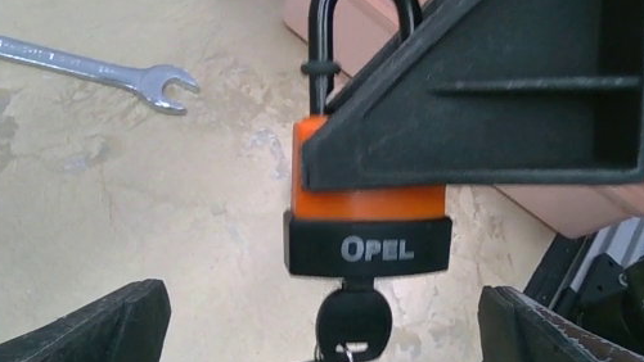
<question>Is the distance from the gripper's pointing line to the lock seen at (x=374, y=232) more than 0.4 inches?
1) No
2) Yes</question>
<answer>2</answer>
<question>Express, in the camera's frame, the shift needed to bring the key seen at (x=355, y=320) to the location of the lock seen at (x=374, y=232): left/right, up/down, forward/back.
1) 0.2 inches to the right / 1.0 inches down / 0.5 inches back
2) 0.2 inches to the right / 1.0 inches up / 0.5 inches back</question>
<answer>2</answer>
